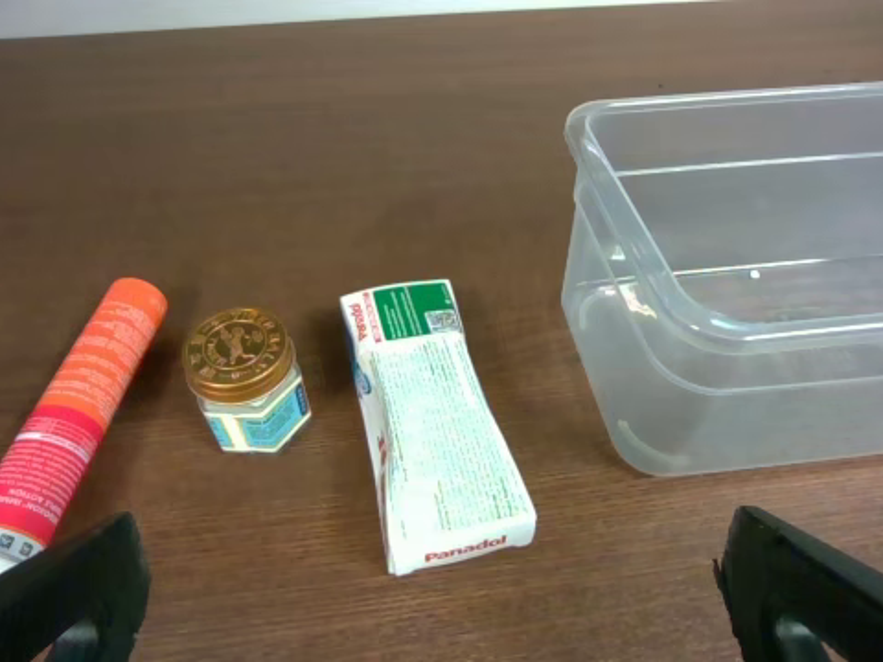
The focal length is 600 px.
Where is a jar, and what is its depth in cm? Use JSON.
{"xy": [243, 376], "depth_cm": 21.6}
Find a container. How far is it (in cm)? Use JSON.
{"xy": [795, 293], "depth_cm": 31.2}
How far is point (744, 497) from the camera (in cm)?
23.9
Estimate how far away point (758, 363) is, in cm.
18.0
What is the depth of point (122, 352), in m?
0.26
